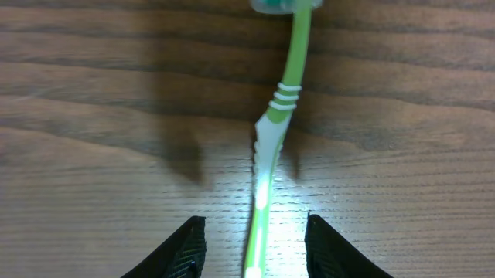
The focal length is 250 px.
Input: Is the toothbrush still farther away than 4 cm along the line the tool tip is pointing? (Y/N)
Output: N.
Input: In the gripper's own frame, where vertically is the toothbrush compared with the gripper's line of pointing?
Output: Up: 3.6 cm.
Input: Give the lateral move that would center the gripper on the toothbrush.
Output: Right: 0.9 cm.
